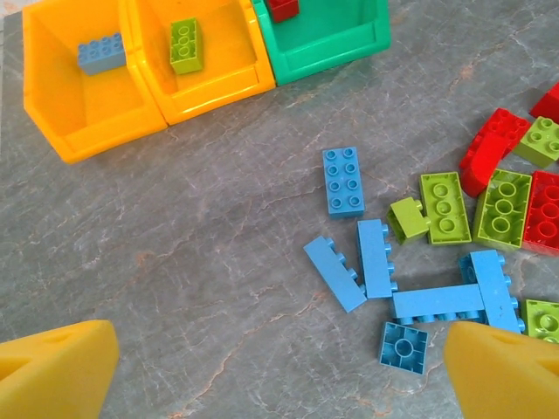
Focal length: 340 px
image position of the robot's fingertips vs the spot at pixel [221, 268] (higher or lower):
lower
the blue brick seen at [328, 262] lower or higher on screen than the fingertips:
higher
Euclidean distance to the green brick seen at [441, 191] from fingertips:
26.5 centimeters
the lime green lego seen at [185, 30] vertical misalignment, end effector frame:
up: 8.8 centimeters
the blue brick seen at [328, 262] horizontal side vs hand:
right
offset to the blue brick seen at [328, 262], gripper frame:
right: 4.0 centimeters, then down: 8.9 centimeters, then forward: 16.7 centimeters
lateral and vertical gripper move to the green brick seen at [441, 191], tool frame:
right: 14.5 centimeters, then down: 4.7 centimeters
